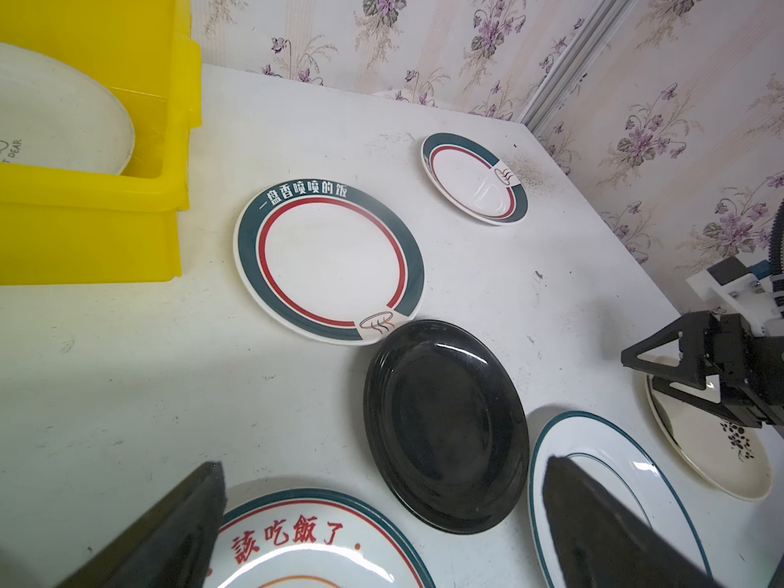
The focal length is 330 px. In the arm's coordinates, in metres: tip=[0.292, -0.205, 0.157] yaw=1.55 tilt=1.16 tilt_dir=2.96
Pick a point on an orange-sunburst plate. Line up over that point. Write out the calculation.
Orange-sunburst plate: at (310, 539)
Where the gripper would land: (304, 525)
Gap right in the picture ≈ 0.005 m
Gap up in the picture ≈ -0.006 m
Picture right, in the arm's axes = (cos(yaw), sin(yaw)) = (cos(1.55), sin(1.55)) = (0.021, 1.000)
Picture up, in the arm's axes = (-sin(yaw), cos(yaw)) = (-1.000, 0.021)
Move = gap right × picture right + gap up × picture up = 0.005 × (0.021, 1.000) + (-0.006) × (-1.000, 0.021) = (0.006, 0.005) m
New position = tip + move = (0.292, -0.205) + (0.006, 0.005) = (0.298, -0.200) m
Length of the move = √(0.006² + 0.005²) = 0.008 m
Already lined up (within 0.02 m)? 0.008 < 0.02, so yes
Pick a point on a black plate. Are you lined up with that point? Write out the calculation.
Black plate: at (448, 423)
Where the gripper would land: (304, 525)
Gap right in the picture ≈ 0.111 m
Gap up in the picture ≈ 0.069 m
Picture right, in the arm's axes = (cos(yaw), sin(yaw)) = (cos(1.55), sin(1.55)) = (0.021, 1.000)
Picture up, in the arm's axes = (-sin(yaw), cos(yaw)) = (-1.000, 0.021)
Move = gap right × picture right + gap up × picture up = 0.111 × (0.021, 1.000) + 0.069 × (-1.000, 0.021) = (-0.067, 0.112) m
New position = tip + move = (0.292, -0.205) + (-0.067, 0.112) = (0.225, -0.093) m
Length of the move = √((-0.067)² + 0.112²) = 0.131 m
Lined up (within 0.02 m)? 0.131 ≥ 0.02, so no
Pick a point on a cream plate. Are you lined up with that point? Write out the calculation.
Cream plate: at (15, 116)
Where the gripper would land: (304, 525)
Gap right in the picture ≈ -0.266 m
Gap up in the picture ≈ 0.249 m
Picture right, in the arm's axes = (cos(yaw), sin(yaw)) = (cos(1.55), sin(1.55)) = (0.021, 1.000)
Picture up, in the arm's axes = (-sin(yaw), cos(yaw)) = (-1.000, 0.021)
Move = gap right × picture right + gap up × picture up = -0.266 × (0.021, 1.000) + 0.249 × (-1.000, 0.021) = (-0.255, -0.261) m
New position = tip + move = (0.292, -0.205) + (-0.255, -0.261) = (0.037, -0.466) m
Length of the move = √((-0.255)² + (-0.261)²) = 0.365 m
Lined up (within 0.02 m)? 0.365 ≥ 0.02, so no
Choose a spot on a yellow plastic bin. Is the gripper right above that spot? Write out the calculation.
Yellow plastic bin: at (51, 239)
Where the gripper would land: (304, 525)
Gap right in the picture ≈ -0.170 m
Gap up in the picture ≈ 0.122 m
Picture right, in the arm's axes = (cos(yaw), sin(yaw)) = (cos(1.55), sin(1.55)) = (0.021, 1.000)
Picture up, in the arm's axes = (-sin(yaw), cos(yaw)) = (-1.000, 0.021)
Move = gap right × picture right + gap up × picture up = -0.170 × (0.021, 1.000) + 0.122 × (-1.000, 0.021) = (-0.126, -0.167) m
New position = tip + move = (0.292, -0.205) + (-0.126, -0.167) = (0.166, -0.372) m
Length of the move = √((-0.126)² + (-0.167)²) = 0.209 m
Lined up (within 0.02 m)? 0.209 ≥ 0.02, so no
